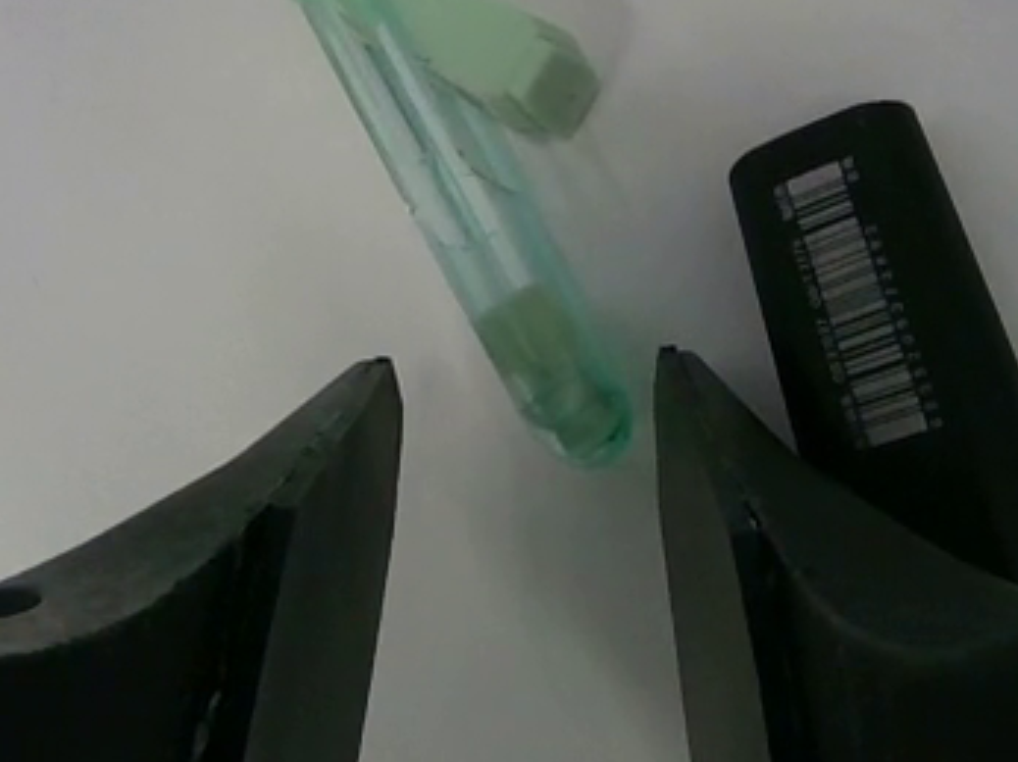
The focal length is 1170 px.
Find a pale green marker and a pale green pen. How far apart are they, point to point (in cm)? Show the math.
Pale green marker: pixel (519, 66), depth ~ 14.5 cm
Pale green pen: pixel (454, 169), depth ~ 14.9 cm
Gap across the image ~ 1.5 cm
Depth gap = 14.9 - 14.5 = 0.4 cm
Distance = sqrt(gap across the image**2 + depth gap**2) = sqrt(1.5**2 + 0.4**2) = 1.6 cm
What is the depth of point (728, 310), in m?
0.146
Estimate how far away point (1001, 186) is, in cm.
13.2
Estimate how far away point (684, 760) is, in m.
0.141
